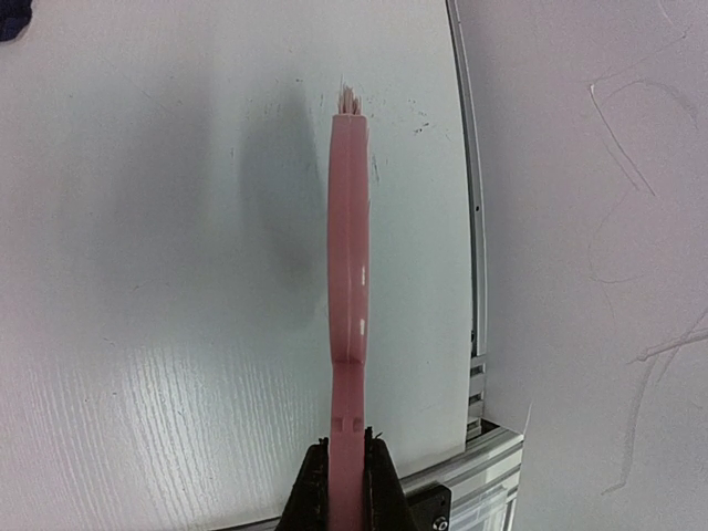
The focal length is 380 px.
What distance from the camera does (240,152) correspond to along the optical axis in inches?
8.63

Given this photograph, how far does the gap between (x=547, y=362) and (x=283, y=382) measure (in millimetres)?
217

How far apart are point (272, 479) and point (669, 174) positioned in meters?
0.34

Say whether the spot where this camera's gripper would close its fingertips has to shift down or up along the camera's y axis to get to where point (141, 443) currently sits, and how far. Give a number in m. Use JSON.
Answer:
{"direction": "down", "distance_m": 0.056}

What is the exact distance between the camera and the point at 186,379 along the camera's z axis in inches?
8.12

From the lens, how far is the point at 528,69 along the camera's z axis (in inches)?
10.60

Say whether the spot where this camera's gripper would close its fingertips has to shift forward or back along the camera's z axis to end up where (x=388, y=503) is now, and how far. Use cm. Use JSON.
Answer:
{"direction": "back", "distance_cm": 2.9}

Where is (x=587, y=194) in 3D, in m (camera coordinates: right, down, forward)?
(0.182, -0.054, 0.243)

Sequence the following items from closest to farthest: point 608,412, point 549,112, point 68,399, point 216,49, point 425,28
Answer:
1. point 68,399
2. point 216,49
3. point 608,412
4. point 549,112
5. point 425,28

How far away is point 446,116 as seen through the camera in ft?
0.97

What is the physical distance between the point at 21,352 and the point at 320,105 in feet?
0.81

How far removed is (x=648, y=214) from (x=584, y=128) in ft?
0.27

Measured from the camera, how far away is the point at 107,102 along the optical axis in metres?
0.18

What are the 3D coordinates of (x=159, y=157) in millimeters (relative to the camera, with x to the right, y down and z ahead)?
(-108, -63, 197)

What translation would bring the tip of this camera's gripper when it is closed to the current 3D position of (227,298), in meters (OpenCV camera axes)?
(-0.070, -0.033, 0.124)

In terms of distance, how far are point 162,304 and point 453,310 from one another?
217mm

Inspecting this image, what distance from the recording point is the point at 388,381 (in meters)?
0.27

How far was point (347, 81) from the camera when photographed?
0.25m

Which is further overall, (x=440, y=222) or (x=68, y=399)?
(x=440, y=222)

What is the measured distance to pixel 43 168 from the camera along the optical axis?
164mm

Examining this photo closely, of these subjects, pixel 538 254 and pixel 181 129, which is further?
pixel 538 254

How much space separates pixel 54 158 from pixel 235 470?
22.3cm

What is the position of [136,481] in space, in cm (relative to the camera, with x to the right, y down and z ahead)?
(-13.2, 13.6, 18.9)

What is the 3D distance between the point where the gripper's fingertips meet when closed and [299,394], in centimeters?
15.3

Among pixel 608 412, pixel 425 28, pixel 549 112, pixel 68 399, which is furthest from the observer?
pixel 425 28

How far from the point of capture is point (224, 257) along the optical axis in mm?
217

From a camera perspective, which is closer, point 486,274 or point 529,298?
point 529,298
